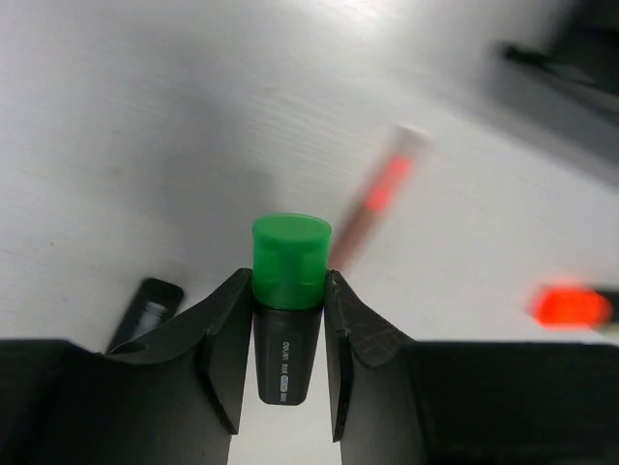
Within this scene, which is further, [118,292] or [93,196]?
[118,292]

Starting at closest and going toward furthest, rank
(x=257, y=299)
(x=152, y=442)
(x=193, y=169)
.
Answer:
(x=152, y=442) < (x=257, y=299) < (x=193, y=169)

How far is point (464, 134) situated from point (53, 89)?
0.175m

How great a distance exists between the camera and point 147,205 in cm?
17.6

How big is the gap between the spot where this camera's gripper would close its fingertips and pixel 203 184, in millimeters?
62

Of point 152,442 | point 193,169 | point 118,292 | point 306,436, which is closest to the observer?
point 152,442

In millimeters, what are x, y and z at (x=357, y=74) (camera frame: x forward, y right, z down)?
(155, 23, -66)

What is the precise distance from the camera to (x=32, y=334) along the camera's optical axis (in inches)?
8.33

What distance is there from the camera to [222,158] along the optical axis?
0.168 m

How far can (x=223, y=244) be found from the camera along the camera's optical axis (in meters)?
0.194

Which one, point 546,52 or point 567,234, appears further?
point 567,234

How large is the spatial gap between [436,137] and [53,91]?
16.1 centimetres

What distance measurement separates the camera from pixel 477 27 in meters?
0.151

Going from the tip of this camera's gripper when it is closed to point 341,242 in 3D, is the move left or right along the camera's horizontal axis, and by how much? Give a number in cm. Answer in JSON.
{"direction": "right", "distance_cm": 2.6}

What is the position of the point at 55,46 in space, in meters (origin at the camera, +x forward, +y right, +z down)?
(0.136, -0.089, -0.069)

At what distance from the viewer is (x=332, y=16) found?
142mm

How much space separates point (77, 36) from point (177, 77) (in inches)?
1.41

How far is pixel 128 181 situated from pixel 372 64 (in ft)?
0.383

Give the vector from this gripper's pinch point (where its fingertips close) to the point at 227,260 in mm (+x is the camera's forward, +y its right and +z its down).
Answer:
(50, -34, -4)

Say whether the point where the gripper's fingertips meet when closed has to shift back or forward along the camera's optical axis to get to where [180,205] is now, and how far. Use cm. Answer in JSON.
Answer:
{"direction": "forward", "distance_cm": 2.9}

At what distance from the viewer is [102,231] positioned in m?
0.180

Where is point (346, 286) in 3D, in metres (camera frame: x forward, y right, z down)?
(0.121, 0.014, 0.016)

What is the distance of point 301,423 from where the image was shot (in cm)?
29.7

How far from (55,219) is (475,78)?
0.199 m

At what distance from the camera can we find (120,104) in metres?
0.150

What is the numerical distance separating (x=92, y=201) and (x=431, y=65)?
0.160 m

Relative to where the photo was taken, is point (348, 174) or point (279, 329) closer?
point (279, 329)
